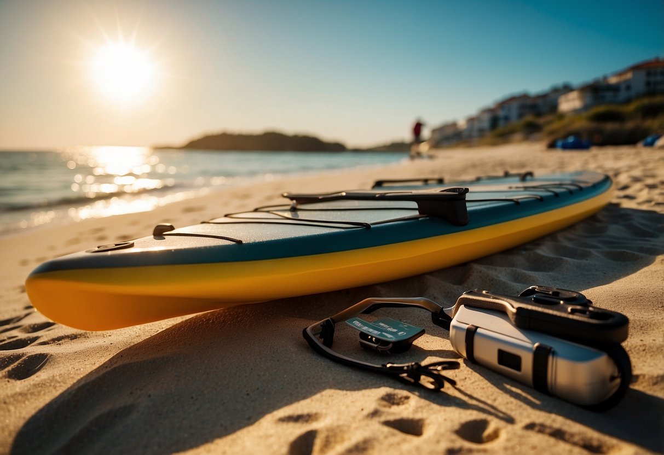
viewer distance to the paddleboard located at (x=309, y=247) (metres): 1.3
